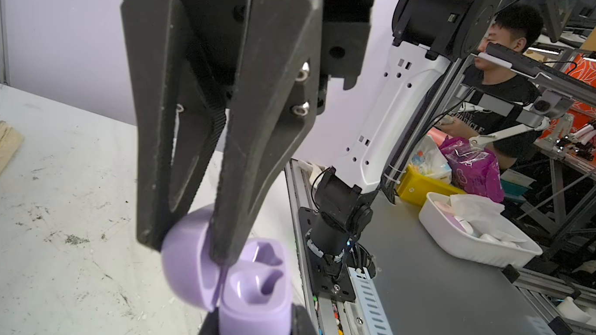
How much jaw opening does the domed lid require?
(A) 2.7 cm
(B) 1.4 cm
B
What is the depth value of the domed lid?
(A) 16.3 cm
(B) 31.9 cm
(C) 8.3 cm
C
